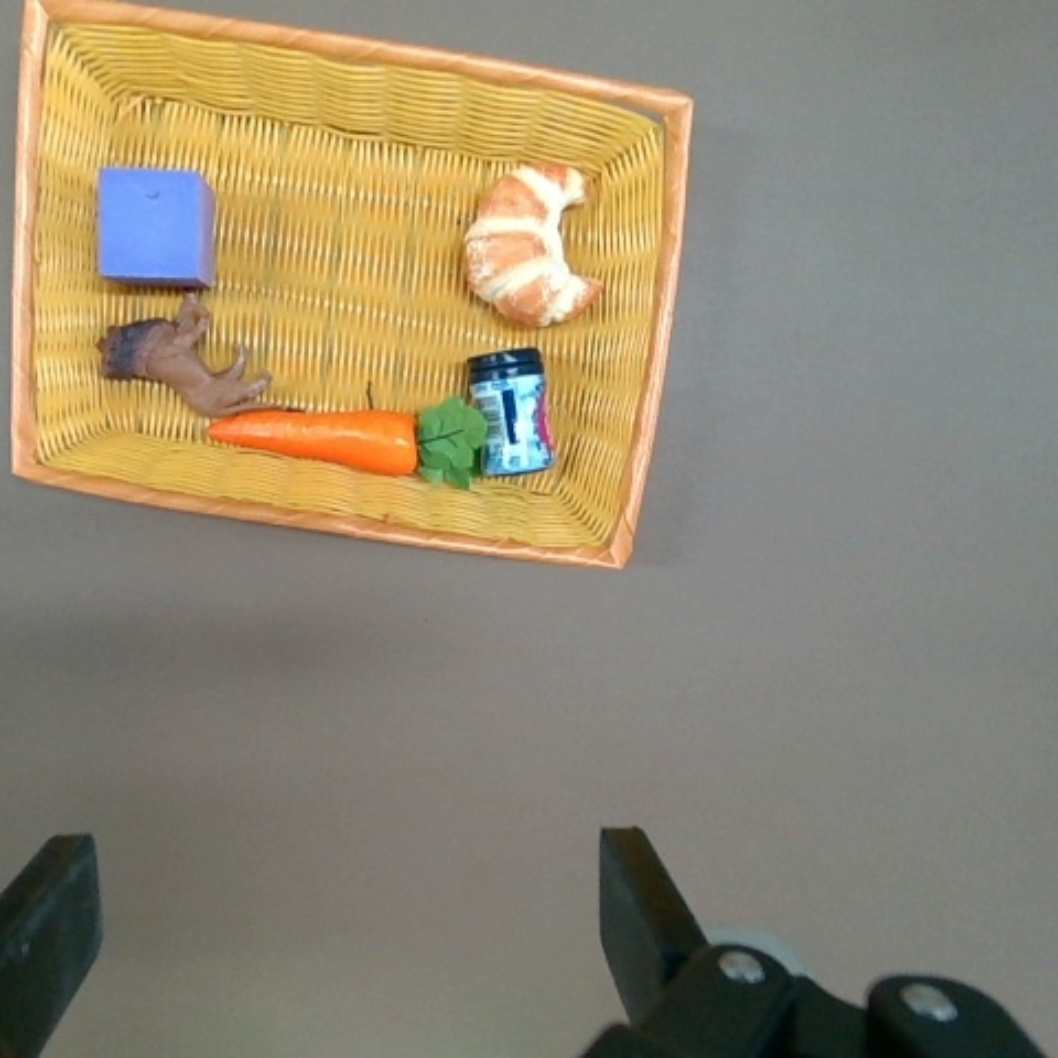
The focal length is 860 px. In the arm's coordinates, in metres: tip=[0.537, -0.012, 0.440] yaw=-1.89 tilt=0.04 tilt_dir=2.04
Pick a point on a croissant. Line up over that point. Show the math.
Croissant: pixel (519, 274)
Spot straight below the gripper: (404, 537)
Error right in the image ≈ 0.073 m
Error up in the image ≈ 0.163 m
Image right, in the arm's axes = (cos(yaw), sin(yaw)) = (cos(-1.89), sin(-1.89)) = (-0.314, -0.949)
Image up, in the arm's axes = (-sin(yaw), cos(yaw)) = (0.949, -0.314)
Move = error right × image right + error up × image up = 0.073 × (-0.314, -0.949) + 0.163 × (0.949, -0.314) = (0.132, -0.120) m
Target = tip + move = (0.537, -0.012) + (0.132, -0.120) = (0.669, -0.132) m
Length of the move = √(0.132² + (-0.120)²) = 0.178 m
Lined up before moving (within 0.02 m)? 0.178 ≥ 0.02, so no
